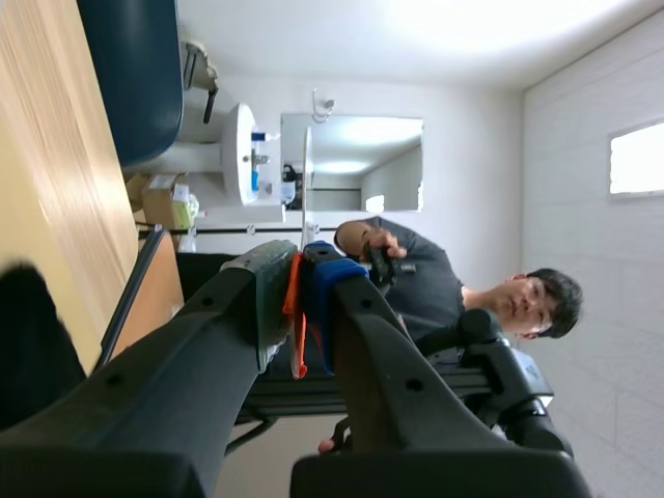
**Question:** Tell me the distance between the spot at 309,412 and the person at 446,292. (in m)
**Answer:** That's roughly 0.51 m.

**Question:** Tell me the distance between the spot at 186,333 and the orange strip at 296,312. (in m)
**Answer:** That's roughly 0.04 m.

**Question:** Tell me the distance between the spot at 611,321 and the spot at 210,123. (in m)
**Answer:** That's roughly 2.48 m.

